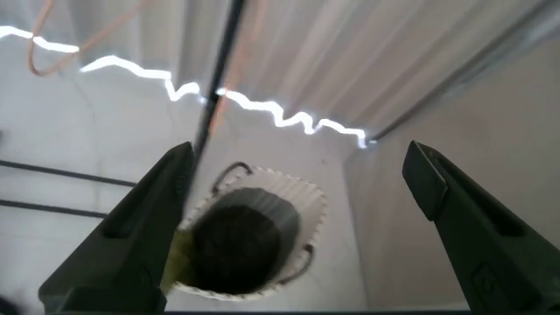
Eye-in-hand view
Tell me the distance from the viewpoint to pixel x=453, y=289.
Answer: 98.5 centimetres
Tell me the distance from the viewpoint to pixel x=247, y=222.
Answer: 119.2 centimetres
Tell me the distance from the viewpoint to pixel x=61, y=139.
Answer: 112.7 centimetres
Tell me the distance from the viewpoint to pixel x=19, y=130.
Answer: 108.2 centimetres
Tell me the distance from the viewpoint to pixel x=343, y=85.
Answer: 138.1 centimetres
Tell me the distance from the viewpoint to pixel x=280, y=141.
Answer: 156.0 centimetres
